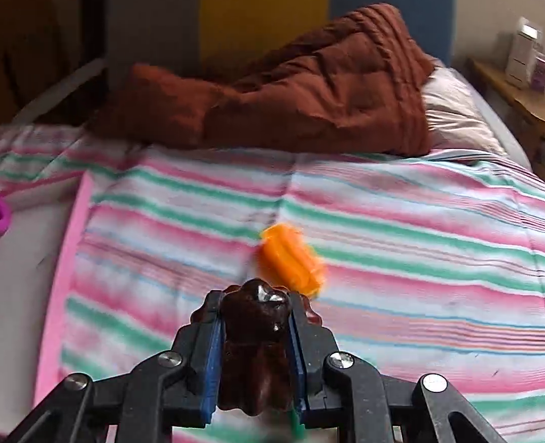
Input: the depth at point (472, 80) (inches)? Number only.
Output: 35.1
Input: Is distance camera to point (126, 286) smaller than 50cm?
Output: Yes
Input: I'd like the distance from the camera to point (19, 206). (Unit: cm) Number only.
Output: 31.1
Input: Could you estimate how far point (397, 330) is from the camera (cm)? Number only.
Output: 23.6
